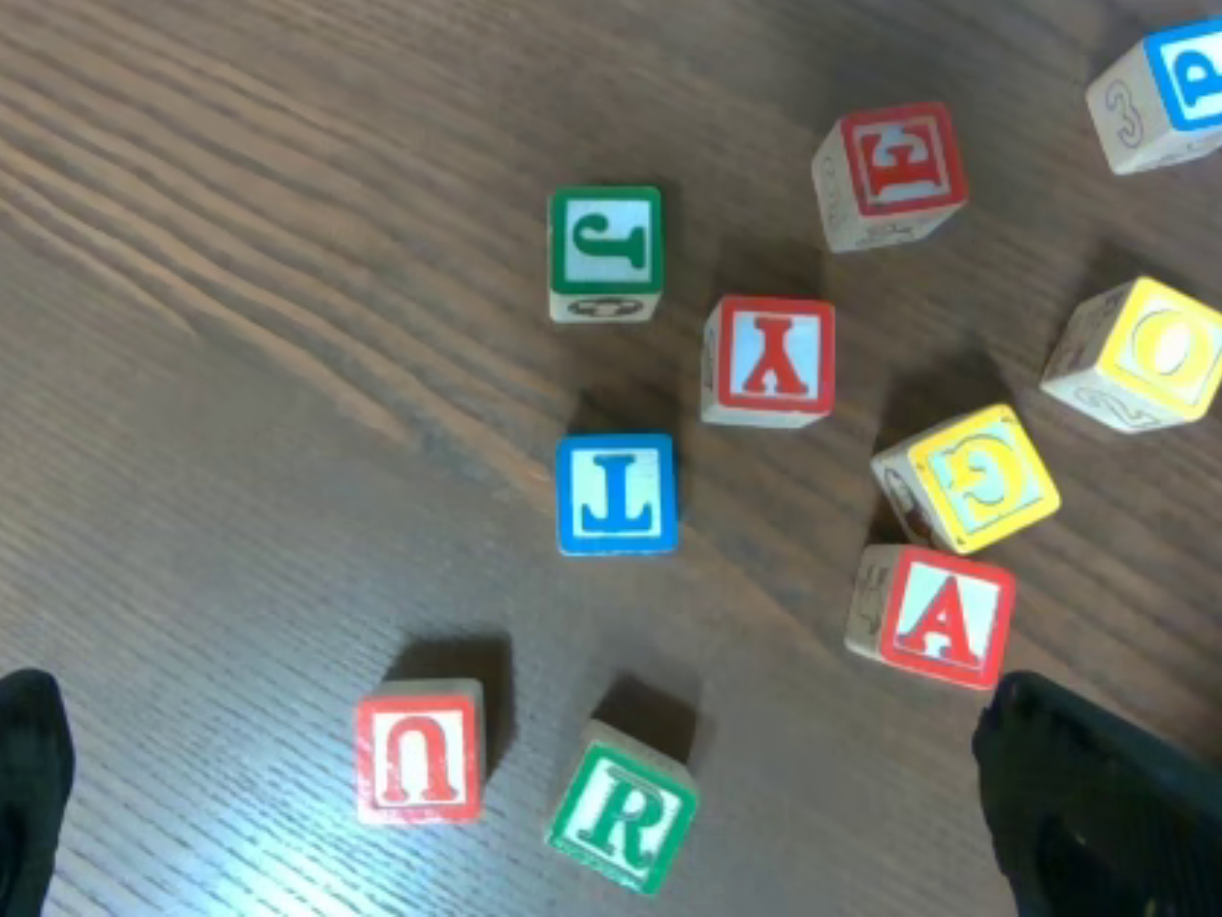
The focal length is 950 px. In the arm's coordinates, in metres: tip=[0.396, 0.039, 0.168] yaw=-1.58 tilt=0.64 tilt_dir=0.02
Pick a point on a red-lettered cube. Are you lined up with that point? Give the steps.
Red-lettered cube: at (423, 714)
Spot straight below the gripper: (521, 625)
Error right in the image ≈ -0.024 m
Error up in the image ≈ -0.020 m
Image right, in the arm's axes = (cos(yaw), sin(yaw)) = (cos(-1.58), sin(-1.58)) = (-0.009, -1.000)
Image up, in the arm's axes = (-sin(yaw), cos(yaw)) = (1.000, -0.009)
Move = error right × image right + error up × image up = -0.024 × (-0.009, -1.000) + (-0.020) × (1.000, -0.009) = (-0.020, 0.024) m
Goal = tip + move = (0.396, 0.039) + (-0.020, 0.024) = (0.376, 0.063) m
Distance to move = √((-0.020)² + 0.024²) = 0.031 m
Lined up (within 0.02 m)? 0.031 ≥ 0.02, so no
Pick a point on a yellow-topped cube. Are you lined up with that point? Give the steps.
Yellow-topped cube: at (964, 478)
Spot straight below the gripper: (521, 625)
Error right in the image ≈ 0.112 m
Error up in the image ≈ 0.039 m
Image right, in the arm's axes = (cos(yaw), sin(yaw)) = (cos(-1.58), sin(-1.58)) = (-0.009, -1.000)
Image up, in the arm's axes = (-sin(yaw), cos(yaw)) = (1.000, -0.009)
Move = error right × image right + error up × image up = 0.112 × (-0.009, -1.000) + 0.039 × (1.000, -0.009) = (0.038, -0.112) m
Goal = tip + move = (0.396, 0.039) + (0.038, -0.112) = (0.434, -0.073) m
Distance to move = √(0.038² + (-0.112)²) = 0.118 m
Lined up (within 0.02 m)? 0.118 ≥ 0.02, so no
